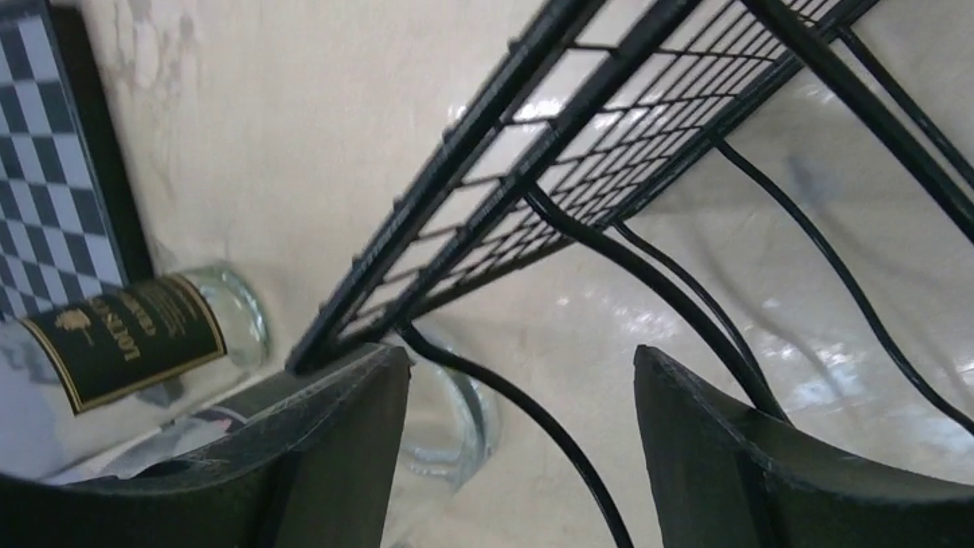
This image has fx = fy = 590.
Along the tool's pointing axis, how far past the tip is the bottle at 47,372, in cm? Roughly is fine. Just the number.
8

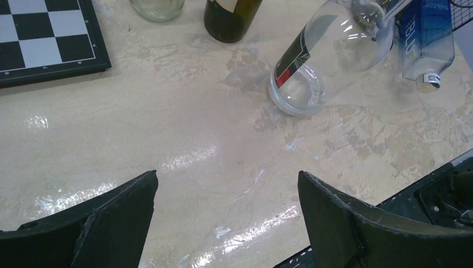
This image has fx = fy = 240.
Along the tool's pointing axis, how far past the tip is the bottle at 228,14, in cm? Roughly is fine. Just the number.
26

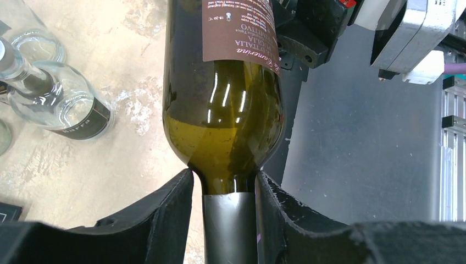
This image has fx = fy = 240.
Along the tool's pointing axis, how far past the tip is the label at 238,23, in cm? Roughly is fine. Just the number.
5

